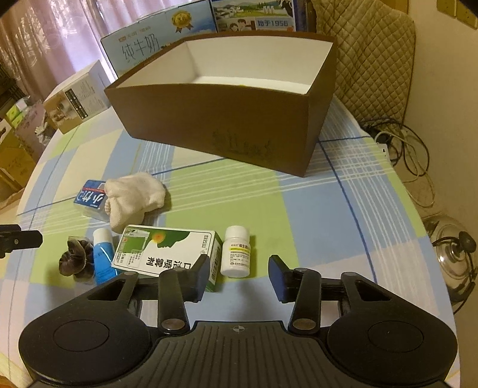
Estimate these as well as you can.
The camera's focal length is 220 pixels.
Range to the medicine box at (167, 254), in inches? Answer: 8
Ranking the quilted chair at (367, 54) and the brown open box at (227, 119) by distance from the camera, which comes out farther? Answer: quilted chair
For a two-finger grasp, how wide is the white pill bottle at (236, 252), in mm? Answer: 27
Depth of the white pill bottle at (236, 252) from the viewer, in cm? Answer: 20
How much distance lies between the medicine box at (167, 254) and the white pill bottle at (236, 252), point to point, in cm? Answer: 7
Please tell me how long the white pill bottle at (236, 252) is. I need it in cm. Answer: 5
